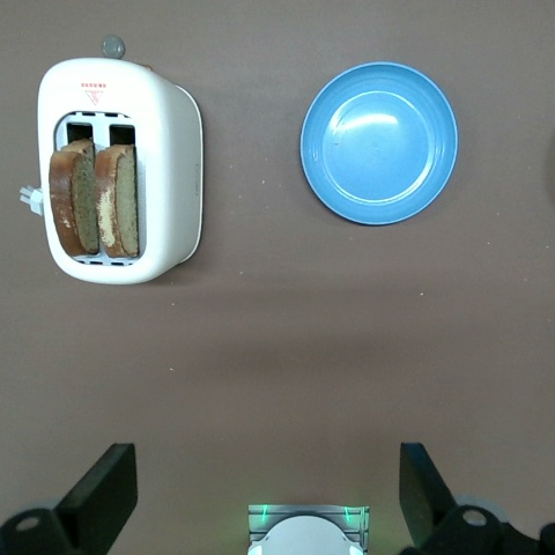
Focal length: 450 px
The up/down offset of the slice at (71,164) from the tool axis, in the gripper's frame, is 14.6 centimetres up.
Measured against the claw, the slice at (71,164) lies left.
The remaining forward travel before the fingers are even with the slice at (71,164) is 24.2 centimetres.
